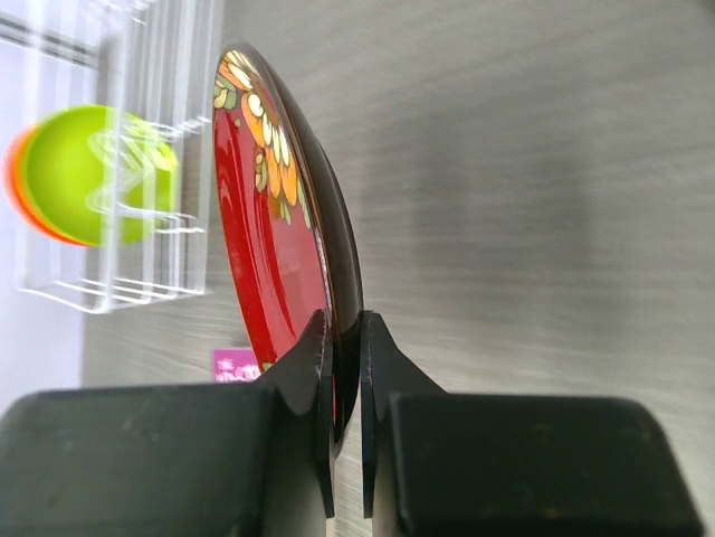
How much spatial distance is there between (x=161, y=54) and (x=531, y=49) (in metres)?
0.496

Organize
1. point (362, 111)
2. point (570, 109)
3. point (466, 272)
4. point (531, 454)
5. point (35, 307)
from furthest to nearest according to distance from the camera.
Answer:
point (35, 307)
point (362, 111)
point (466, 272)
point (570, 109)
point (531, 454)

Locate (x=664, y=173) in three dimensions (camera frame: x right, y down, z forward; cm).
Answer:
(13.9, -4.3, 19.8)

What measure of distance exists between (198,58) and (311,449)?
0.530 meters

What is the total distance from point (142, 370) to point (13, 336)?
281 millimetres

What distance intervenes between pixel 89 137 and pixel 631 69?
1.611 ft

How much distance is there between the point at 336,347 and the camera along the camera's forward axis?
113mm

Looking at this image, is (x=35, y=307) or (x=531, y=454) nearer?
(x=531, y=454)

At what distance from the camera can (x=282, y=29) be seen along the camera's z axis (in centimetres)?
39.3

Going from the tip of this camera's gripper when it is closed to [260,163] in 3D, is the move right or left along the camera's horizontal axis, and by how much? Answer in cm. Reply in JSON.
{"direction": "left", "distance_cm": 3.9}

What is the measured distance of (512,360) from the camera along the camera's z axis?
24.3 centimetres

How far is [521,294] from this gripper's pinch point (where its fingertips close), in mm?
130

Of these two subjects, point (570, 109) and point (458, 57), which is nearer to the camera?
point (570, 109)

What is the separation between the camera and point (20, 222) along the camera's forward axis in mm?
675

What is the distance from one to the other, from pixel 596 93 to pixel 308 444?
0.228 m

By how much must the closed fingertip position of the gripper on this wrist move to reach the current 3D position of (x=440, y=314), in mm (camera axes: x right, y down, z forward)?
(54, 11, 125)

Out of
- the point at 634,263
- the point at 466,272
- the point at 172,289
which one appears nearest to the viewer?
the point at 634,263

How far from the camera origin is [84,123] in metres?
0.456

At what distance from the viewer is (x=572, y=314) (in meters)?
0.222

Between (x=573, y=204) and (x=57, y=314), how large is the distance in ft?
2.581

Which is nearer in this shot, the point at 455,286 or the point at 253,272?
the point at 253,272

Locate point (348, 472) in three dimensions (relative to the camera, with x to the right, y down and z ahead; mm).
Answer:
(-8, 150, 320)

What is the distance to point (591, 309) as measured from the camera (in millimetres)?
217

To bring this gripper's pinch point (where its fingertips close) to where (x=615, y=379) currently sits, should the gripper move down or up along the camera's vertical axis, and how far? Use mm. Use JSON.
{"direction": "down", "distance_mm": 36}

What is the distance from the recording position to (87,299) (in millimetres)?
717

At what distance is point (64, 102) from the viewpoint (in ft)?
2.342

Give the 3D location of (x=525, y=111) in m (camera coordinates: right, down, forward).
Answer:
(0.093, -0.087, 0.242)
